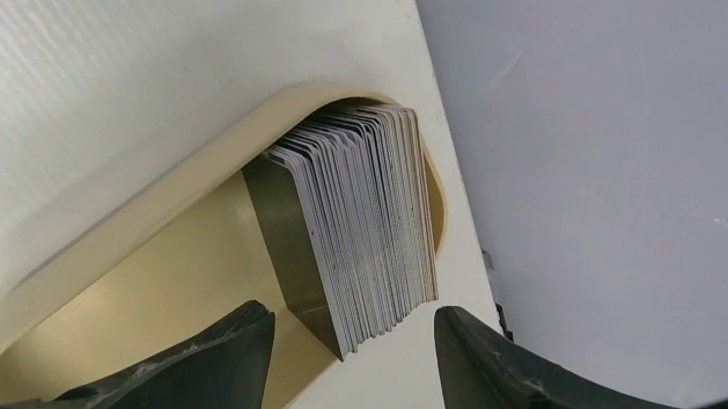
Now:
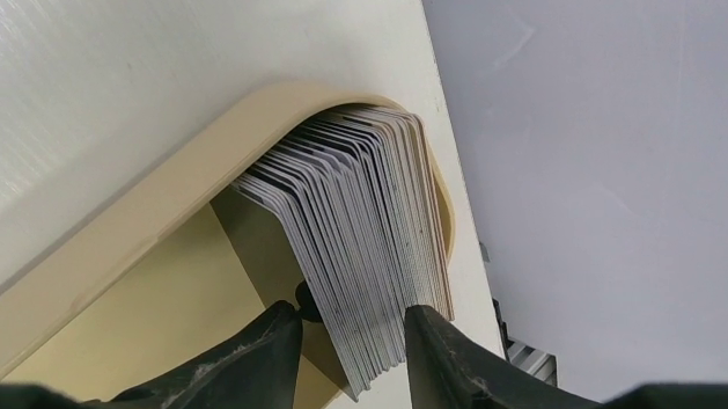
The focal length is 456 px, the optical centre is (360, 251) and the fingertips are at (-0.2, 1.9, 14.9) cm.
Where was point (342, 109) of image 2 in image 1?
[354, 103]
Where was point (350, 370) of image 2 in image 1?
[340, 330]
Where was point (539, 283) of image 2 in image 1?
[539, 287]
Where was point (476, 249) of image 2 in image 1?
[477, 253]
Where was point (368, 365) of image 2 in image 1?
[357, 327]
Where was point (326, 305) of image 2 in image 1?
[325, 259]
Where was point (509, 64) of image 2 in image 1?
[502, 82]
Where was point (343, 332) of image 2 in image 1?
[337, 289]
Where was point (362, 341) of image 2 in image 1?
[354, 301]
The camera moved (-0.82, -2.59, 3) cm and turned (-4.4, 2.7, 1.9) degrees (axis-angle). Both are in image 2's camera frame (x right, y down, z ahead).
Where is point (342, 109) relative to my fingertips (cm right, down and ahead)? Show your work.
Same point in image 1: (354, 103)
Lens distortion: small
With the camera's turn undone = (354, 103) rotated by (4.4, -2.7, -1.9) degrees = (326, 64)
Disparity in y = 64 - 109 = -45 px
Pixels from centre = 64 - 251 = -187 px
Depth = (focal length * move down - pixels from centre * move ahead) / disparity = (456 * (-2.59) - (-187) * 3) / (-45) = (-1181.04 - (-561)) / (-45) = -620.04 / (-45) = 13.8 cm
Right of the camera = (x - centre x) * depth / focal length = (342 - 360) * 13.8 / 456 = -0.5 cm
Down from the camera = (y - centre y) * depth / focal length = (109 - 251) * 13.8 / 456 = -4.3 cm
Offset = (right, down, depth) - fingertips = (-0.5, -4.3, 13.8) - (-0.2, 1.9, 14.9) = (-0.3, -6.2, -1.1) cm
Would closing now pinch that exact spot? no
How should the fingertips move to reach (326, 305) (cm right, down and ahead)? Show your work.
Same point in image 1: (325, 259)
Lens distortion: small
With the camera's turn undone = (325, 259) rotated by (4.4, -2.7, -1.9) degrees = (303, 225)
Disparity in y = 225 - 305 = -80 px
Pixels from centre = 225 - 251 = -26 px
Depth = (focal length * move down - pixels from centre * move ahead) / disparity = (456 * (-2.59) - (-26) * 3) / (-80) = (-1181.04 - (-78)) / (-80) = -1103.04 / (-80) = 13.8 cm
Right of the camera = (x - centre x) * depth / focal length = (326 - 360) * 13.8 / 456 = -1.0 cm
Down from the camera = (y - centre y) * depth / focal length = (305 - 251) * 13.8 / 456 = 1.6 cm
Offset = (right, down, depth) - fingertips = (-1.0, 1.6, 13.8) - (-0.2, 1.9, 14.9) = (-0.8, -0.3, -1.1) cm
Would closing now pinch that exact spot? maybe
